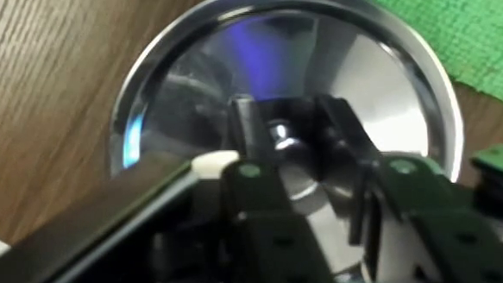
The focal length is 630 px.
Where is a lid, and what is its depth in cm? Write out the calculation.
Pixel: (284, 38)
Opposite edges: (129, 74), (450, 83)
Size in pixels = √((450 − 129)² + (83 − 74)²) = 321 px
Real size ≈ 8.7 cm
Depth = focal length × real size ÷ size in pixels = 630 × 8.7 ÷ 321 = 17.1 cm
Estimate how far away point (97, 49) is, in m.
0.186
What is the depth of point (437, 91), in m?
0.171
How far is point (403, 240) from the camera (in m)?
0.100
